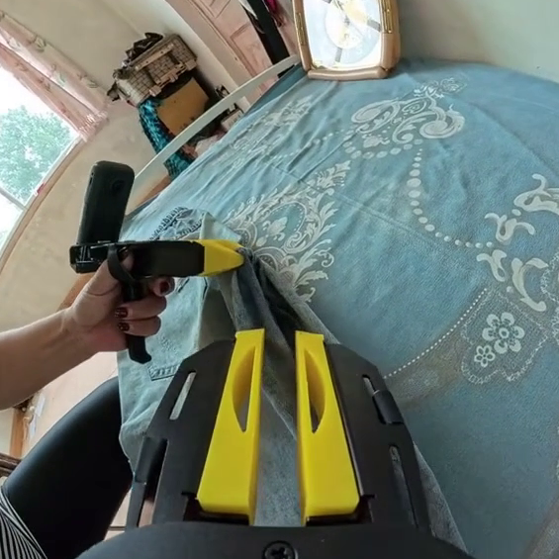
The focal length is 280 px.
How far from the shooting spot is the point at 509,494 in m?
0.121

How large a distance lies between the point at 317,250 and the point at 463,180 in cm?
22.4

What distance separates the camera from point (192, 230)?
1.692 feet

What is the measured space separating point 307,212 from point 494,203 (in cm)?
26.7

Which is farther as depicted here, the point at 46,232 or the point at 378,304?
the point at 46,232

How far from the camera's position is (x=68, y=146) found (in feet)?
7.610

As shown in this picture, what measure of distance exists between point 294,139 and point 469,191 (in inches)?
17.06

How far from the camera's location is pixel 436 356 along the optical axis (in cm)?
22.1

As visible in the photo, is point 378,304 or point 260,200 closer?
point 378,304

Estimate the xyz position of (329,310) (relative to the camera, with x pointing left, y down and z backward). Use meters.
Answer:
(-0.056, 0.033, -0.307)

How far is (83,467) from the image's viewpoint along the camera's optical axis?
31.9cm

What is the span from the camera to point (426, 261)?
284 mm

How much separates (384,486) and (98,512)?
52.0 centimetres

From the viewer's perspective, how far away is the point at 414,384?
8.52 inches

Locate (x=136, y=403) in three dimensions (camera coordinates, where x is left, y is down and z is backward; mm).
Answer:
(213, 171, -349)

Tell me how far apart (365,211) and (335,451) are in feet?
1.181

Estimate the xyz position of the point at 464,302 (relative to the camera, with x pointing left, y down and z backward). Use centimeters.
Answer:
(-17.8, 1.4, -23.6)

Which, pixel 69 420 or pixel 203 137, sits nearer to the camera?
pixel 69 420

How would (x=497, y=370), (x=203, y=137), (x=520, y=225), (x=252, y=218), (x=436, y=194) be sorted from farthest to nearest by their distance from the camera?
(x=203, y=137) > (x=252, y=218) > (x=436, y=194) > (x=520, y=225) > (x=497, y=370)

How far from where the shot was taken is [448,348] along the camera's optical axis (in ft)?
0.718

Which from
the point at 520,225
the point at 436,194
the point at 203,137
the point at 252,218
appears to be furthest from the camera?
the point at 203,137

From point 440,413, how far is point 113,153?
3.329 meters

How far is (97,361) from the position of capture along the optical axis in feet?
6.137
